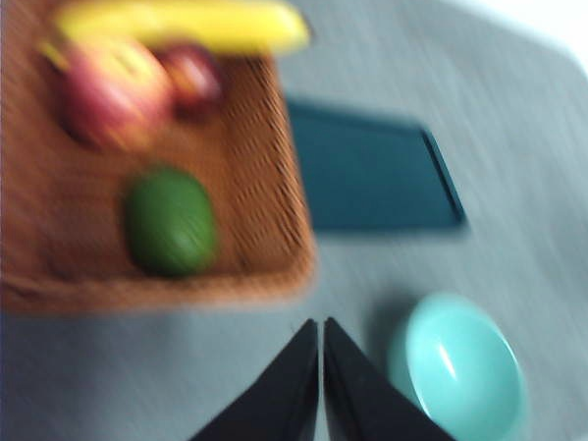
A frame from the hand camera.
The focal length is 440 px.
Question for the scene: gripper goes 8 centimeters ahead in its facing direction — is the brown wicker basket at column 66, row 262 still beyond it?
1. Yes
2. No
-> 1
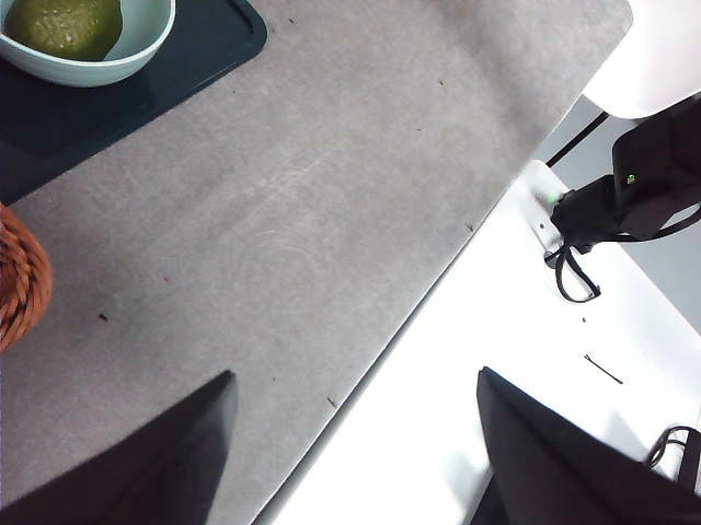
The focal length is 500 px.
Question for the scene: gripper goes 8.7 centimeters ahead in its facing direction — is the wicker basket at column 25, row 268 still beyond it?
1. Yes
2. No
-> 1
